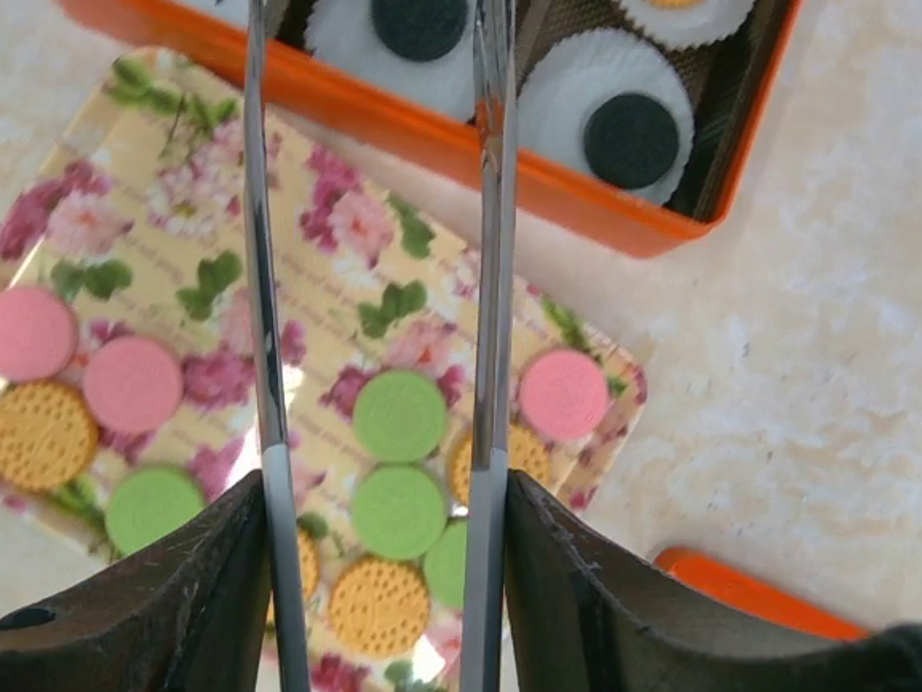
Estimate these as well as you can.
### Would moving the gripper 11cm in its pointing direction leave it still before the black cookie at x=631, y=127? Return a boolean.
true

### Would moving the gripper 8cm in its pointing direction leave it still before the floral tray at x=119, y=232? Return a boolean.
true

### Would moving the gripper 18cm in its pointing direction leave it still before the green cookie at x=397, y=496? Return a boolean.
false

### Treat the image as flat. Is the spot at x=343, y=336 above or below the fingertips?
The spot at x=343, y=336 appears above the fingertips in the image.

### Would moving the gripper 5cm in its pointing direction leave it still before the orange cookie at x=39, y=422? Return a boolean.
true

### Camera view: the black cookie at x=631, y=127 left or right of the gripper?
It's right for the black cookie at x=631, y=127.

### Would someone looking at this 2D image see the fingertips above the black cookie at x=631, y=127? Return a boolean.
False.

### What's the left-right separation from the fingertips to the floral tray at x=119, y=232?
Estimate: 13.2cm left.

